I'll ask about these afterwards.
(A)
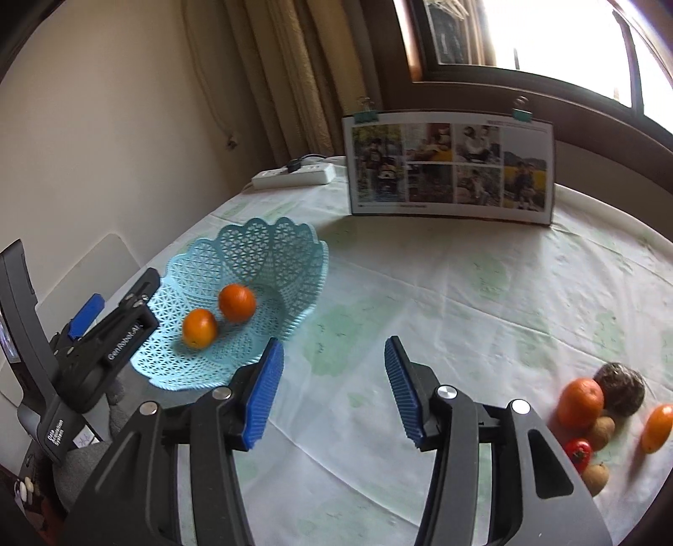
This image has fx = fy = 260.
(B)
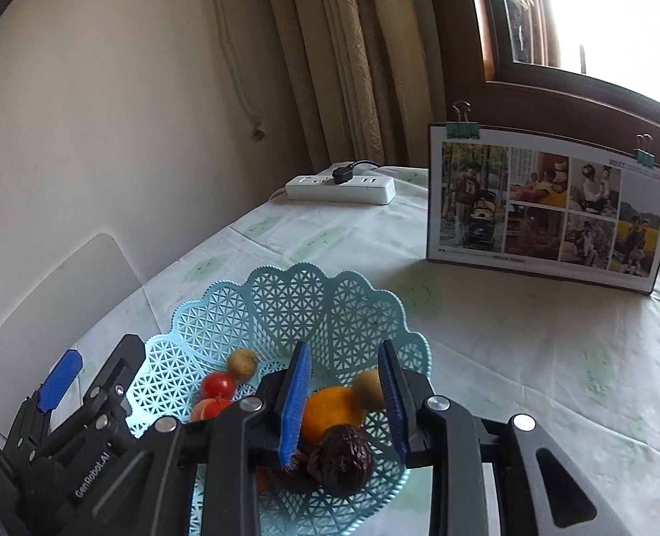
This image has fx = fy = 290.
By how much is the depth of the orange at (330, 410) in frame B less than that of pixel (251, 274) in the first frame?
143 mm.

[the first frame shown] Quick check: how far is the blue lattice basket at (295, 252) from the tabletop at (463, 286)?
174 mm.

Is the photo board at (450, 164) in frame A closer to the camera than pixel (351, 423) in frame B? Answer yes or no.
No.

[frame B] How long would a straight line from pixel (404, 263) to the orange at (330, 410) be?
188 mm.

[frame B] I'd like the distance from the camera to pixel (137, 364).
123 mm.

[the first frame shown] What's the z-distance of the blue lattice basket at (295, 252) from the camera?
270 mm.

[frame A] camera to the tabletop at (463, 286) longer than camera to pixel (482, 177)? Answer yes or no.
No.

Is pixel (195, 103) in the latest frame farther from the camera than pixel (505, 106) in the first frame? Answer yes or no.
Yes.

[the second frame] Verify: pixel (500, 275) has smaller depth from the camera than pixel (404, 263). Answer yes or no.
Yes.

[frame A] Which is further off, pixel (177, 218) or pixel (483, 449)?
Pixel (177, 218).

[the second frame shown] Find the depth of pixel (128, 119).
473 mm.

